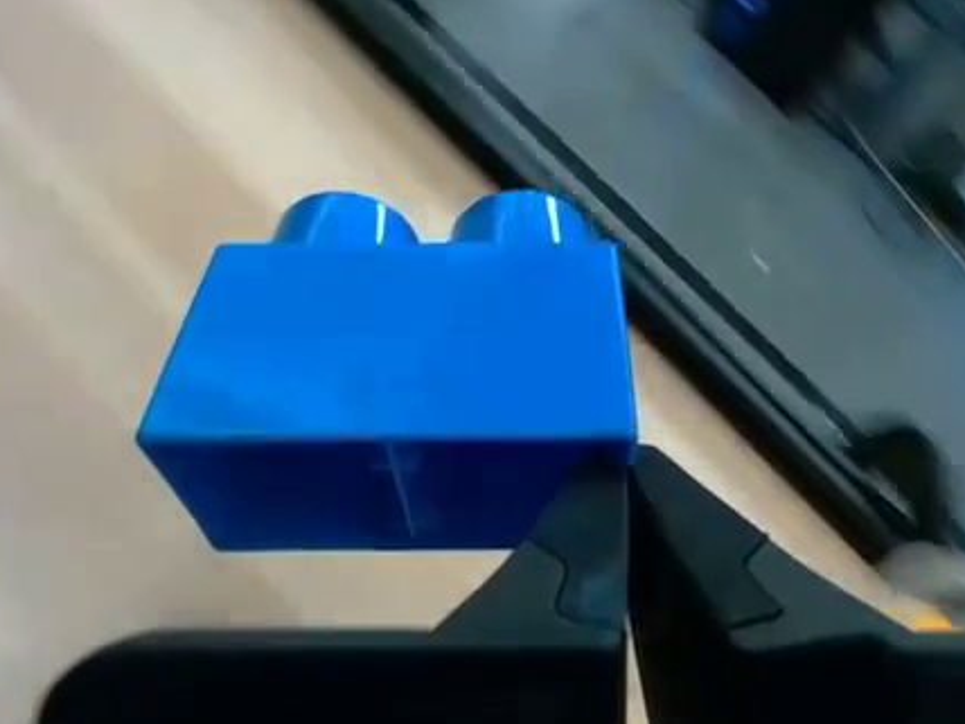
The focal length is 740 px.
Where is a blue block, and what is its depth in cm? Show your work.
Position in the image: (391, 395)
Opposite edges: (162, 374), (629, 369)
Size in pixels = √((629 - 162)² + (374 - 369)²) = 467 px
True size ≈ 6.3 cm
Distance from the camera = focal length × true size / size in pixels = 740 × 6.3 / 467 = 10.0 cm
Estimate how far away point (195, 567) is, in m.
0.205
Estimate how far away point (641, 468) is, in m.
0.095
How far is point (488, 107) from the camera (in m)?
0.347
